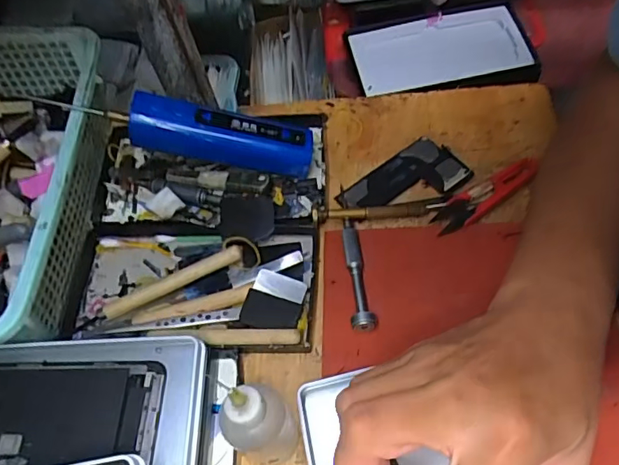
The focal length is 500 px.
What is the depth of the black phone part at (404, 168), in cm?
40.8
